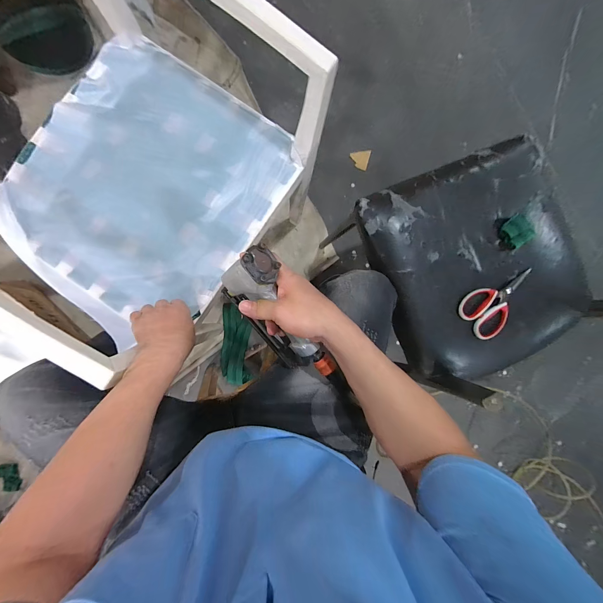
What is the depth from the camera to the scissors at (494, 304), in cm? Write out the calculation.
Opposite edges: (522, 272), (489, 340)
Actual size across the line of sight ≈ 16.1 cm
Size in the image = √((522 − 489)² + (340 − 272)²) = 76 px
Focal length ≈ 270 px
Depth = focal length × actual size / size in the image = 270 × 16.1 / 76 = 57.2 cm
